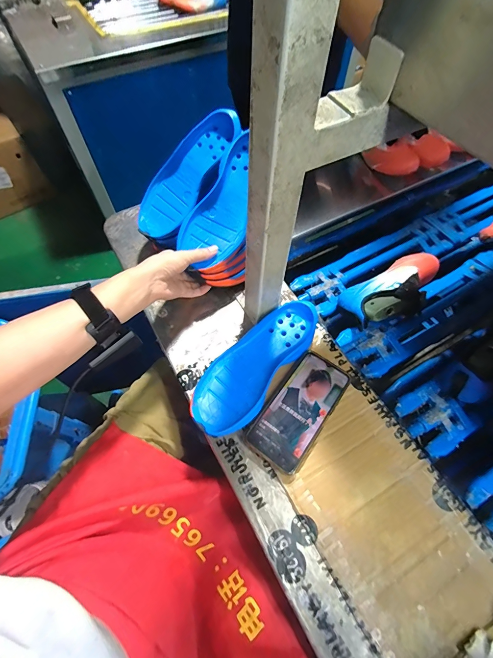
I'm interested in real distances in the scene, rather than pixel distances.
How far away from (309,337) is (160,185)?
1.169 feet

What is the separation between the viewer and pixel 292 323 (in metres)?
0.475

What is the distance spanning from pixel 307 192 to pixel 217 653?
43.96 inches

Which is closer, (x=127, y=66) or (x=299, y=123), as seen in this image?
(x=299, y=123)

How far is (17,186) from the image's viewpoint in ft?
5.341

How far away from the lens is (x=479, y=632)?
12.61 inches

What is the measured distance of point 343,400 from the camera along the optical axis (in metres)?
0.445

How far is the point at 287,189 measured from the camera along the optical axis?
301 mm

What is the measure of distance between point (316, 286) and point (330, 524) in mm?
388

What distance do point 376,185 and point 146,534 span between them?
83.1cm

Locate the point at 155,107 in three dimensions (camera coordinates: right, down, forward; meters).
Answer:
(-0.329, -0.804, 1.141)

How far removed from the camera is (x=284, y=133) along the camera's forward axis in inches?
9.79

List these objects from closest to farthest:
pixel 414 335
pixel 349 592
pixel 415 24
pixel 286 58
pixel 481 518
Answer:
pixel 286 58
pixel 415 24
pixel 349 592
pixel 481 518
pixel 414 335

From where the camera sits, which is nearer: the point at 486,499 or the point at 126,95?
the point at 486,499

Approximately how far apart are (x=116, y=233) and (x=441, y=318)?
24.72 inches

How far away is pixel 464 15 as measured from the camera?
21.5 cm

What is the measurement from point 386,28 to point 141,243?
0.466 meters

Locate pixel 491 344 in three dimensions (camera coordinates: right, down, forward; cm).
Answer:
(34.5, 2.2, 44.3)

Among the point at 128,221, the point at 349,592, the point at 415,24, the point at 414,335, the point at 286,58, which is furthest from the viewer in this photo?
the point at 128,221

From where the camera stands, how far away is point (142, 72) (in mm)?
1043

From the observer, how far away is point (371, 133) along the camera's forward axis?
297 millimetres

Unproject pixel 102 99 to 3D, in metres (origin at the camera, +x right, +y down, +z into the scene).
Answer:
(-0.482, -0.767, 1.052)
